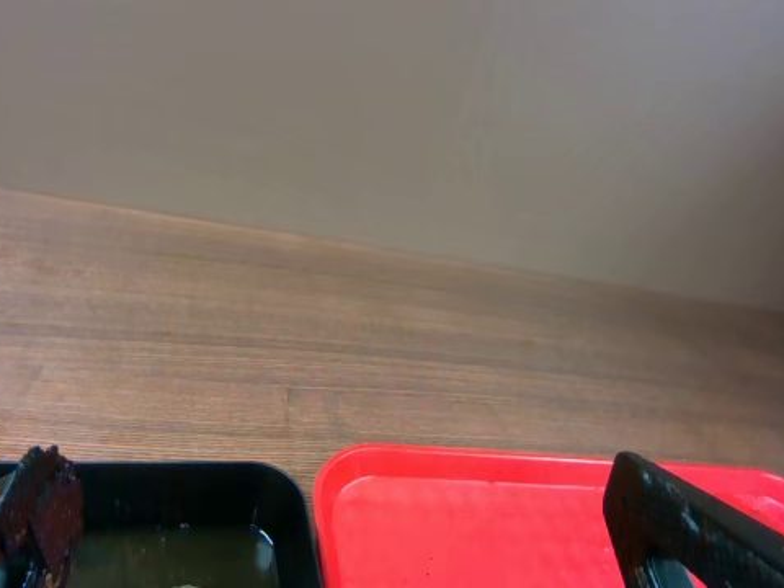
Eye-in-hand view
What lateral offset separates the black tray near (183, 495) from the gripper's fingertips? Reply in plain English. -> 0.077 m left, approximately.
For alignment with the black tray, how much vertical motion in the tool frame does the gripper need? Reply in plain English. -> It's 0.131 m down.
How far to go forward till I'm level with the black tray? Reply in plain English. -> 0.119 m.
